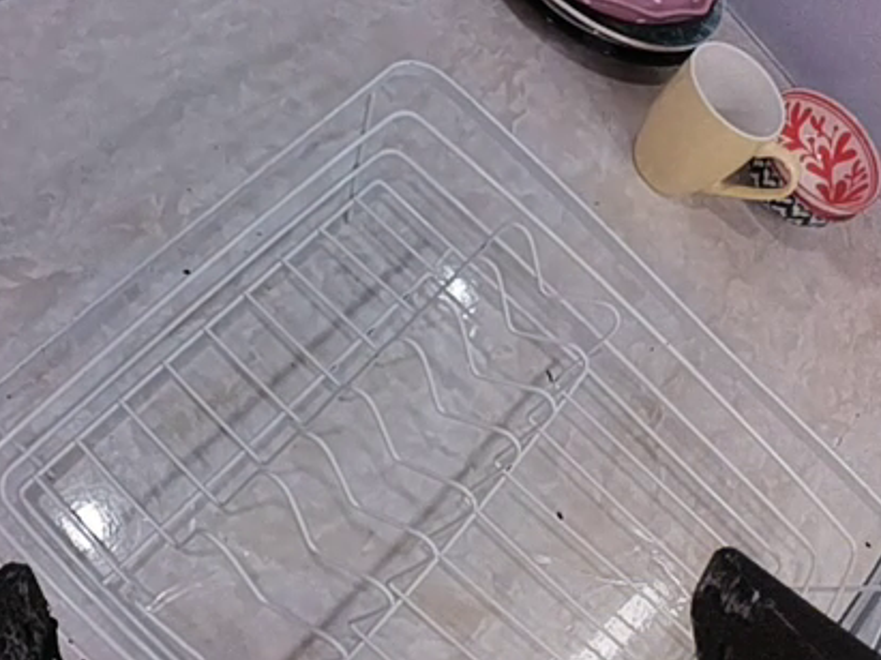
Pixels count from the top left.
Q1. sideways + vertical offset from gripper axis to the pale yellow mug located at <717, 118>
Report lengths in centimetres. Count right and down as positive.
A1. (22.7, 4.2)

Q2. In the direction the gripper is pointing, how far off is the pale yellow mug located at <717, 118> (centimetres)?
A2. 36.6

